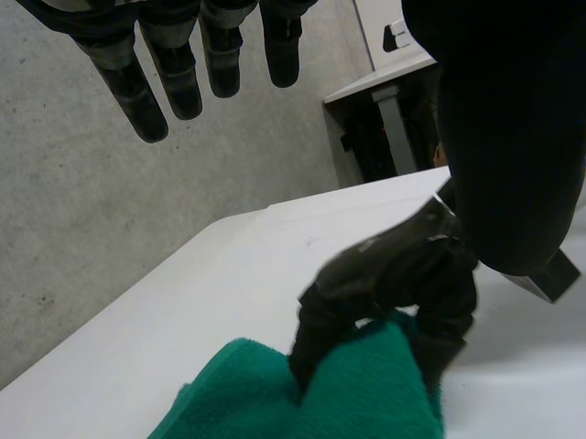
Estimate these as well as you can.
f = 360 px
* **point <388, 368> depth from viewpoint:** 18.8 centimeters.
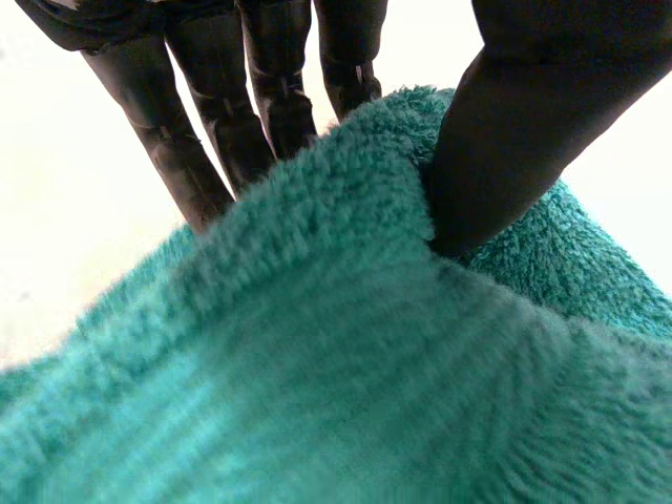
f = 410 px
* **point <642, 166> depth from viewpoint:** 65.0 centimeters.
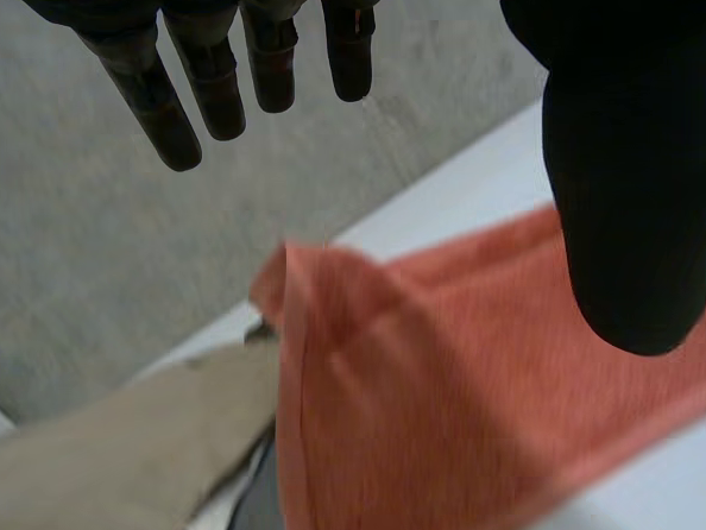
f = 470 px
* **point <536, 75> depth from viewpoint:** 68.6 centimeters.
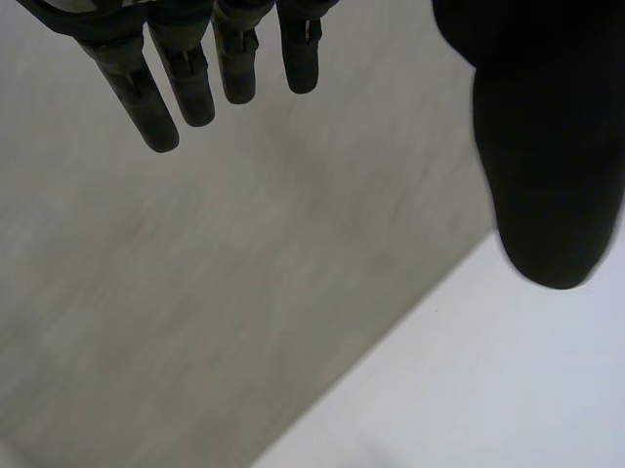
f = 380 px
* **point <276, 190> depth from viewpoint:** 63.8 centimeters.
